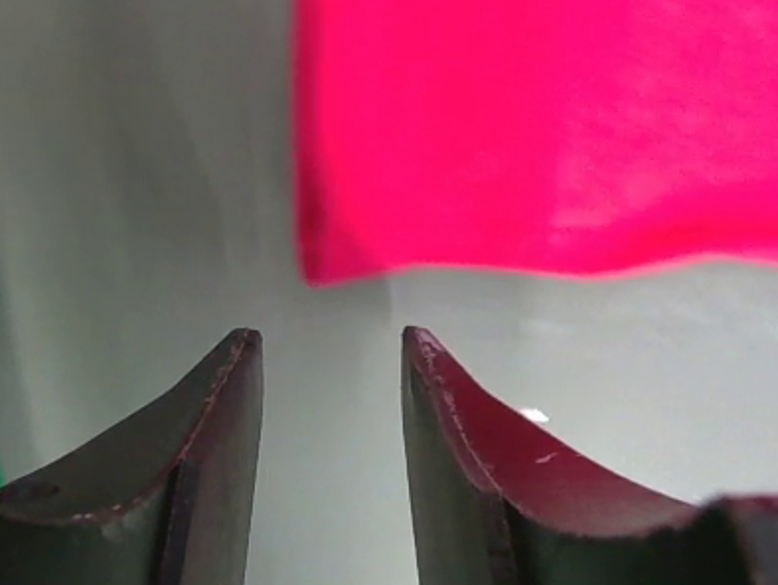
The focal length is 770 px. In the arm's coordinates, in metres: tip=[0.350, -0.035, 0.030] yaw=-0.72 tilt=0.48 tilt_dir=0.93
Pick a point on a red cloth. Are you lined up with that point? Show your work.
Red cloth: at (622, 18)
Spot straight below the gripper: (332, 312)
Offset right in the image ~ 0.051 m
Offset up in the image ~ 0.060 m
Image right, in the arm's axes = (cos(yaw), sin(yaw)) = (cos(-0.72), sin(-0.72)) = (0.752, -0.659)
Image up, in the arm's axes = (-sin(yaw), cos(yaw)) = (0.659, 0.752)
Move = offset right * image right + offset up * image up = 0.051 * (0.752, -0.659) + 0.060 * (0.659, 0.752) = (0.078, 0.012) m
Goal = tip + move = (0.350, -0.035) + (0.078, 0.012) = (0.428, -0.023) m
Length of the move = sqrt(0.078**2 + 0.012**2) = 0.079 m
Lined up (within 0.02 m)? 0.079 >= 0.02, so no
